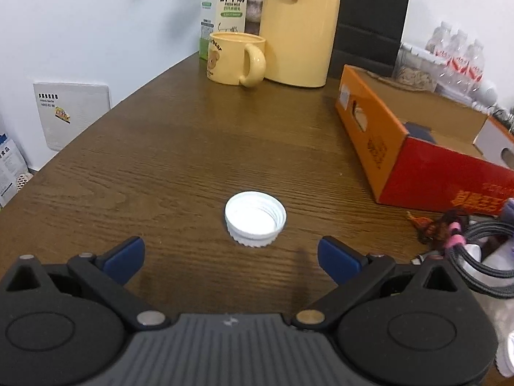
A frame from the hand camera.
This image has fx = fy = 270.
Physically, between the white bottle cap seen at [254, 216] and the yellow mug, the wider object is the yellow mug.
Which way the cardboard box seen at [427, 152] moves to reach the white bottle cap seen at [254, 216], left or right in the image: left.
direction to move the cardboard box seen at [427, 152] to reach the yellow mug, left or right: left
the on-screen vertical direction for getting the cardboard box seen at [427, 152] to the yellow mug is up
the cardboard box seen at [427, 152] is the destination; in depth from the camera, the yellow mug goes closer
